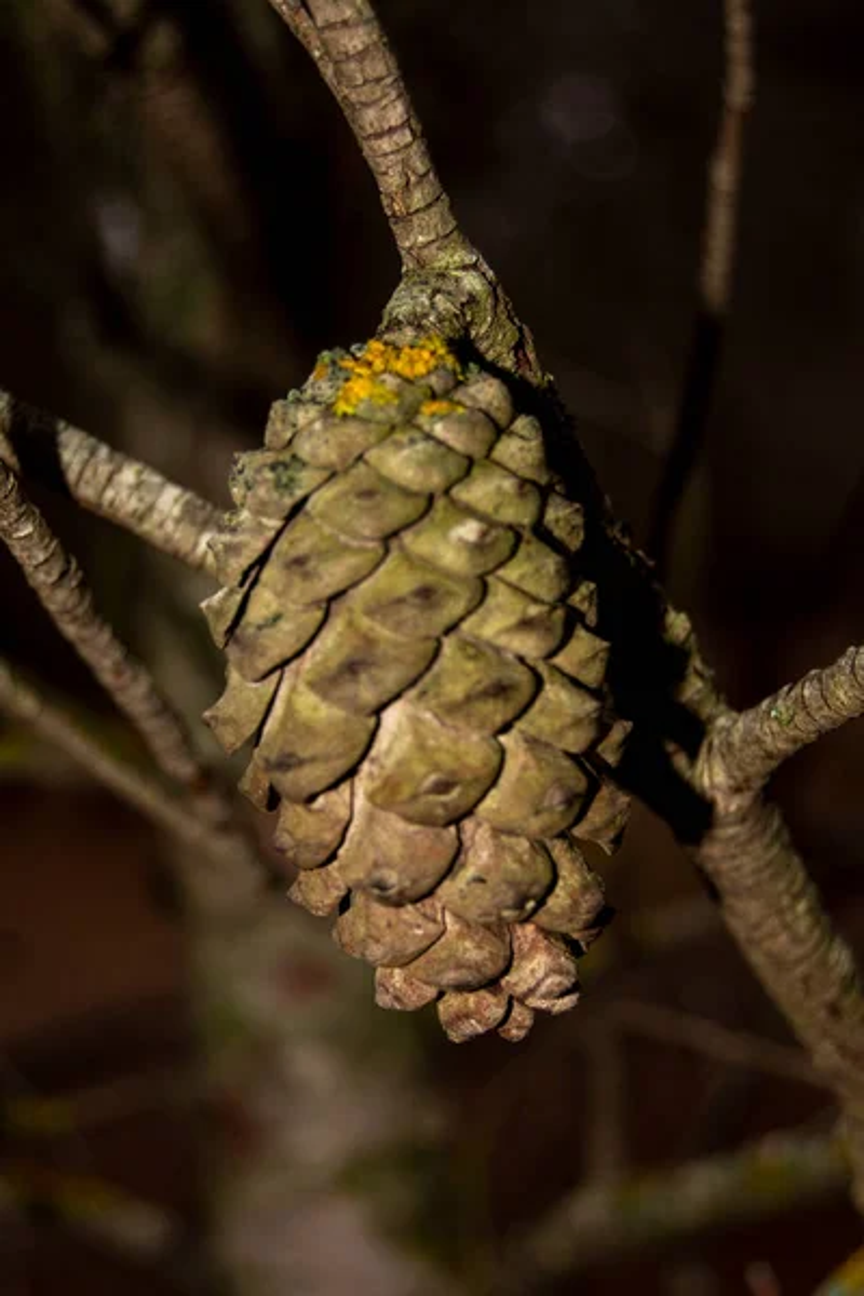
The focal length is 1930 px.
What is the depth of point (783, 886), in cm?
37.6
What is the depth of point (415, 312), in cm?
29.4
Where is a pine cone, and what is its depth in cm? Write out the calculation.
Location: (424, 681)
Edges: (359, 351), (482, 1031)
Apparent span = √((482 - 359)² + (1031 - 351)²) = 691 px
Physical span ≈ 9.8 cm
Distance from the camera = focal length × physical span / apparent span = 1930 × 9.8 / 691 = 27.4 cm
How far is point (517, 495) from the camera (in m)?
0.274
